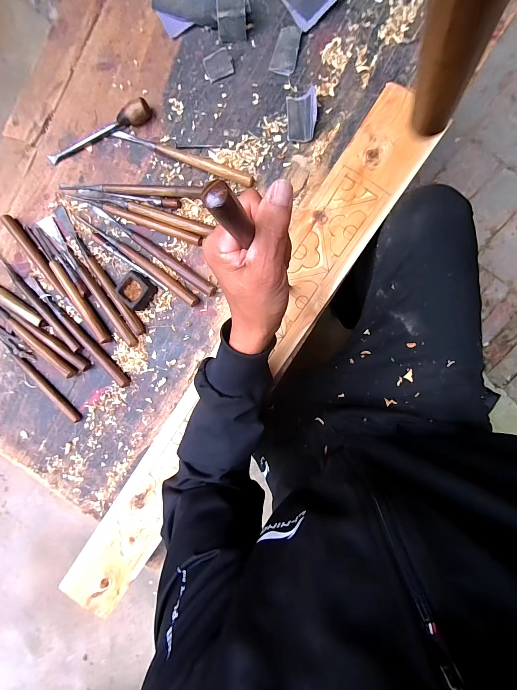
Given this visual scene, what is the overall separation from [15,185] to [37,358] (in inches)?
11.71

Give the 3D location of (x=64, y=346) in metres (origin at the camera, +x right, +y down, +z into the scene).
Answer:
(-0.329, 0.002, 0.496)

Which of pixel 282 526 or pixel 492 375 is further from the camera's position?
pixel 492 375

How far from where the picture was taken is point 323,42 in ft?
1.379

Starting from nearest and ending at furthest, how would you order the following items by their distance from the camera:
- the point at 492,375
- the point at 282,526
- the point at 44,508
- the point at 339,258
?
the point at 282,526 → the point at 339,258 → the point at 492,375 → the point at 44,508

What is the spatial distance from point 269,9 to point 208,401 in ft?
1.856

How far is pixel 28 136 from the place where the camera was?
1.608ft

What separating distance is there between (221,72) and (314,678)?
0.658 meters

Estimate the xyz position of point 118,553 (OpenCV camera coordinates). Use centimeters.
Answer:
(-23.4, 34.9, 49.0)

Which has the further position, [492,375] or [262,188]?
[492,375]

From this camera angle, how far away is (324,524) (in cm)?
24.6

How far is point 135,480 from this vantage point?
47.2 centimetres

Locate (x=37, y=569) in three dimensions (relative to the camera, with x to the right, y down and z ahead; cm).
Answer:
(-84.8, 86.1, 112.3)

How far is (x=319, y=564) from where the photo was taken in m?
0.214

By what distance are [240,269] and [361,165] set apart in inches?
11.18

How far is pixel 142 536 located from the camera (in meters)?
0.482

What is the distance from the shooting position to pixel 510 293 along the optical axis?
2.665 feet

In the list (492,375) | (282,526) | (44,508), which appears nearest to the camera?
(282,526)

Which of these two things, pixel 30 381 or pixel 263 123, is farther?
pixel 30 381

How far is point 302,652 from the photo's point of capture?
173mm

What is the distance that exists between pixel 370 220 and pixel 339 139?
0.134m

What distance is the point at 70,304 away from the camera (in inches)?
19.69

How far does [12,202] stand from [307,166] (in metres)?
0.498
